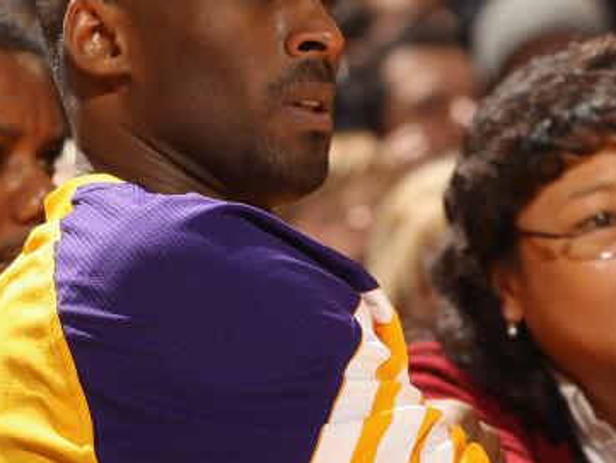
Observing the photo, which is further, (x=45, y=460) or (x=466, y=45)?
(x=466, y=45)

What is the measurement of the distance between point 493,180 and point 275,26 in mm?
1694

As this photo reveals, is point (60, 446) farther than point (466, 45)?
No

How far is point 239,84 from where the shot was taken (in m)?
4.46

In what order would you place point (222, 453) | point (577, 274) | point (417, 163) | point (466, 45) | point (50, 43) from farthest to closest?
point (466, 45), point (417, 163), point (577, 274), point (50, 43), point (222, 453)

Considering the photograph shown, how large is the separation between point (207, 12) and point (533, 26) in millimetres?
8082

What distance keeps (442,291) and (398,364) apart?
2.20 m

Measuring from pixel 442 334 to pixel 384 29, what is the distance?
22.8ft

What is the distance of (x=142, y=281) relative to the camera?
399cm

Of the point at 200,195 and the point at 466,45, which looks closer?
the point at 200,195

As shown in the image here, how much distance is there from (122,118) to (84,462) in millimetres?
629

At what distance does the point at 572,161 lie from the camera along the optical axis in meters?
6.03

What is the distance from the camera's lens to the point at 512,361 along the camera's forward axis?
6178mm

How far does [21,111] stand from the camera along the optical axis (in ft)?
20.4

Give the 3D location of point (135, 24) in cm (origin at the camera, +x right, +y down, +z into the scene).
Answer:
(-19, -22, 451)

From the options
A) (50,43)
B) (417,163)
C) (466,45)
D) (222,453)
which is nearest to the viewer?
(222,453)

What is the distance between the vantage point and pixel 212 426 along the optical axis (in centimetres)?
395

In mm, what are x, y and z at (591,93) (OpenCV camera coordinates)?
(414, -202, 6067)

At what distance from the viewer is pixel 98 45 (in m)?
4.54

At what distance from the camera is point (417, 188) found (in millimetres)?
9117

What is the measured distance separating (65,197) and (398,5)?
9131 millimetres

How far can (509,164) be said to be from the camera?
6105 mm

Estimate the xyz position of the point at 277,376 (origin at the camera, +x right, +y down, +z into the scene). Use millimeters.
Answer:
(-29, 138, 3963)
